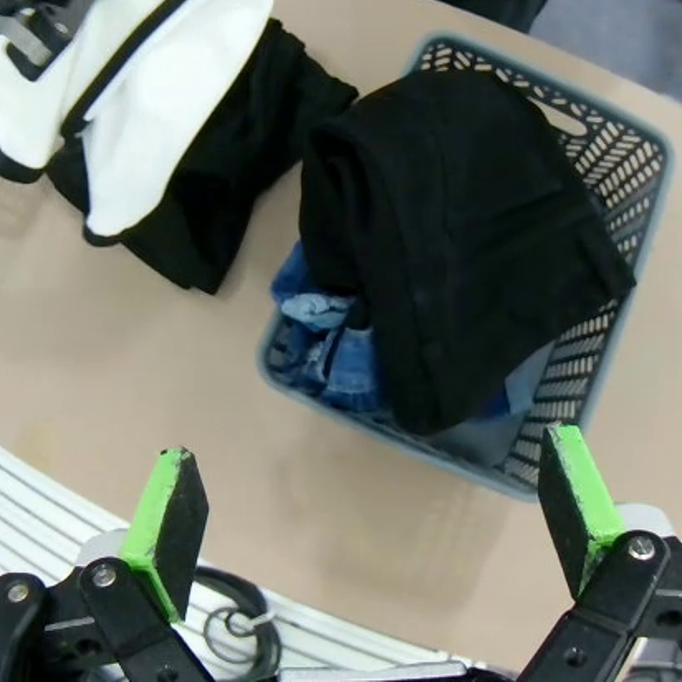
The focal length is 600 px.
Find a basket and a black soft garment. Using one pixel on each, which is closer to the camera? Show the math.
Basket: pixel (621, 159), depth ~ 48.9 cm
Black soft garment: pixel (449, 214), depth ~ 36.8 cm
Depths: 36.8 < 48.9
Closer: black soft garment
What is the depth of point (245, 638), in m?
0.577
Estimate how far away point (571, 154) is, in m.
0.519
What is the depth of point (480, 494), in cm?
49.9
